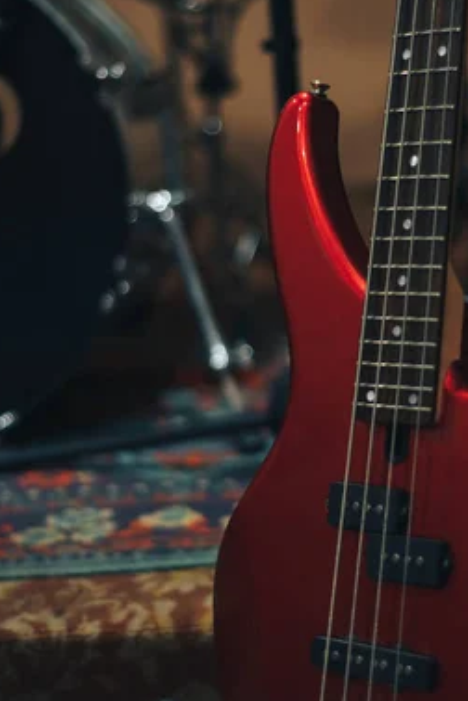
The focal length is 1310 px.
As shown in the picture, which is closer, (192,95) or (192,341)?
(192,341)

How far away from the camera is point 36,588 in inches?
53.0

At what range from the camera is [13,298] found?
179cm

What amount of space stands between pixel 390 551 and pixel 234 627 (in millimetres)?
153

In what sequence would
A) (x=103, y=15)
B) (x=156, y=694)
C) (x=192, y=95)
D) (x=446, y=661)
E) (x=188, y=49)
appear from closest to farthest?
(x=446, y=661) → (x=156, y=694) → (x=103, y=15) → (x=188, y=49) → (x=192, y=95)

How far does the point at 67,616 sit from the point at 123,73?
795 mm

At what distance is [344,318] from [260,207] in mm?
2117

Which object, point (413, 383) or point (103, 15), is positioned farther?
point (103, 15)

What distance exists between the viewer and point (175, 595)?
1316 millimetres

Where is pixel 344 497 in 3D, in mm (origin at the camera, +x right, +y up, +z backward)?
(75, -100, -891)

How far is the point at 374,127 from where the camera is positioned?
3162 mm

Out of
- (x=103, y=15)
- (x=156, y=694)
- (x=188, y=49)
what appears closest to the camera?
(x=156, y=694)

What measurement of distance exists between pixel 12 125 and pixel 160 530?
23.4 inches

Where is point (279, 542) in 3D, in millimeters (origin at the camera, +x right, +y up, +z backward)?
(33, -137, -935)

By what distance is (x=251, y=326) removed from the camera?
2551 mm

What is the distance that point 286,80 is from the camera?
1.41 meters

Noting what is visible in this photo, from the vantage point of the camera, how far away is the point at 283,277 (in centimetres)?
93

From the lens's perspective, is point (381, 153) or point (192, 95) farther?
point (192, 95)

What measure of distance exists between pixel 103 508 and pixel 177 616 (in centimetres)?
33

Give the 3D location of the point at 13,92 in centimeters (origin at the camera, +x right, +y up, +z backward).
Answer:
(-29, 34, -173)

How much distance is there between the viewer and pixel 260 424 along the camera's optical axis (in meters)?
1.65

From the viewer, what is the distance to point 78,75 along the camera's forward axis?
1.74 m

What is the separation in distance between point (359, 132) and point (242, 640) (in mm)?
2264
